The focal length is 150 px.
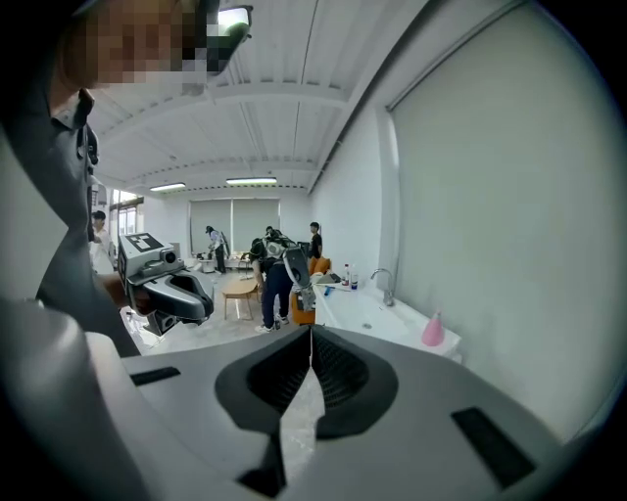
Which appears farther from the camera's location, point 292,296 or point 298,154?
point 298,154

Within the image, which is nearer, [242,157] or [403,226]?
[403,226]

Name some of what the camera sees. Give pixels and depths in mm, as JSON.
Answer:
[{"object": "pink spray bottle", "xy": [431, 330], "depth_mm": 503}, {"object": "white tabletop", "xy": [391, 324], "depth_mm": 783}]

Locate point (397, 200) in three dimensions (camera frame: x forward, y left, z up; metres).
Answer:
(1.124, -0.714, 0.437)

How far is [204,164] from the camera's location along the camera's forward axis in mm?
2504

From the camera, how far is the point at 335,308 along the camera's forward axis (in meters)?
0.989

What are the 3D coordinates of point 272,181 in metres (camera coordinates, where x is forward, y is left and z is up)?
(3.092, 0.916, 1.578)

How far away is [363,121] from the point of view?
1.254 metres

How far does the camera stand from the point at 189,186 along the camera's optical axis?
3.392 meters

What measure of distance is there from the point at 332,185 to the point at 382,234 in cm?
166.9

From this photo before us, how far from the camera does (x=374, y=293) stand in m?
1.138

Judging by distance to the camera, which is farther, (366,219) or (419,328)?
(366,219)

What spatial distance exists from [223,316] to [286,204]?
3244mm

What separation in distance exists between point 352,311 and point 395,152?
55.19 inches

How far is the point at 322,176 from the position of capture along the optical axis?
10.373ft

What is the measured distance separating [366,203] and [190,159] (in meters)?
3.470

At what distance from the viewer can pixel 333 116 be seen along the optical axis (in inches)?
61.53

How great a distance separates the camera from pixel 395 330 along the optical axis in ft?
2.374
